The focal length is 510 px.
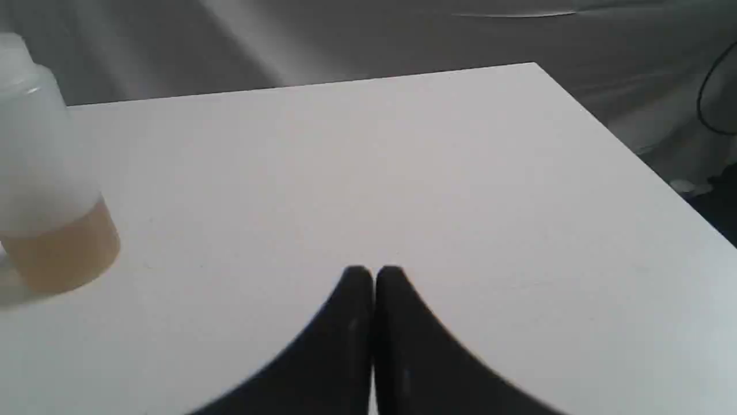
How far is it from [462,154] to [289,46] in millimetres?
707

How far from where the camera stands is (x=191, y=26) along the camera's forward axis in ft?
3.47

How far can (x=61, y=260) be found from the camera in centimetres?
35.6

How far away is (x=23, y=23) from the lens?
1.01 metres

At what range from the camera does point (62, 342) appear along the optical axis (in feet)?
1.06

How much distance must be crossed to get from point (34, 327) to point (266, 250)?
15.7 cm

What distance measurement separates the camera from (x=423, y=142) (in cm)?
54.5

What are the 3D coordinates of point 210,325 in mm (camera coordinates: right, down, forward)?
(-103, 85, 336)

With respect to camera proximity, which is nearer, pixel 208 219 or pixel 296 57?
pixel 208 219

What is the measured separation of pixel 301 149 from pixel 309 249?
16.0 centimetres

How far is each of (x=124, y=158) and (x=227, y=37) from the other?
0.64 meters

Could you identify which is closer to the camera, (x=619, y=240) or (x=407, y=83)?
(x=619, y=240)

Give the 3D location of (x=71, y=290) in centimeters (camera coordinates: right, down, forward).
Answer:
(-20.8, 6.7, 36.3)

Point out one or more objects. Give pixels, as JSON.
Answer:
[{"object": "dark cable", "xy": [699, 101]}]

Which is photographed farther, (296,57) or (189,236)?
(296,57)

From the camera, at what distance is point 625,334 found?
330 mm

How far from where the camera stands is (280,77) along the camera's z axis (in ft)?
3.74

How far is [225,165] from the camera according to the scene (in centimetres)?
50.4
